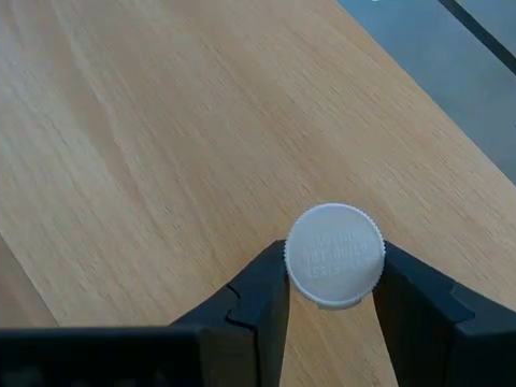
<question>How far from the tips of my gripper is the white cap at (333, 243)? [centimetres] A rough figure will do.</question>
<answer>2 centimetres</answer>
